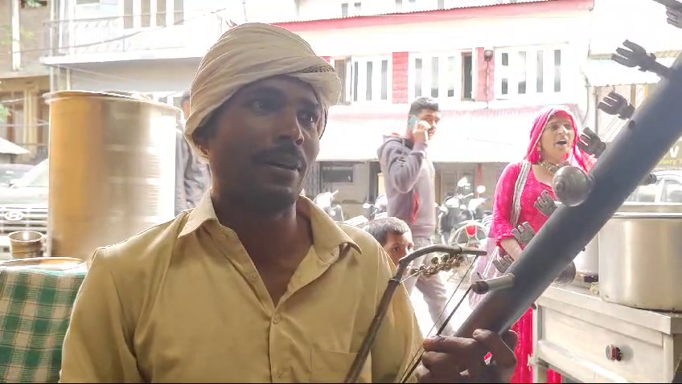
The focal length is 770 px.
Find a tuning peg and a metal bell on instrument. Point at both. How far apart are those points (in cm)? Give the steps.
Tuning peg: at (639, 59), depth ≈ 95.4 cm
Metal bell on instrument: at (571, 185), depth ≈ 95.4 cm
Offset across the image ≈ 17.7 cm
Depth offset = 95.4 − 95.4 = 0.0 cm
Total distance = √(offset across the image² + depth offset²) = √(17.7² + 0.0²) = 17.7 cm
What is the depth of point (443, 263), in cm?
104.5
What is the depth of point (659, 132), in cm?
95.0
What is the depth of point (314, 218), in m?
1.20
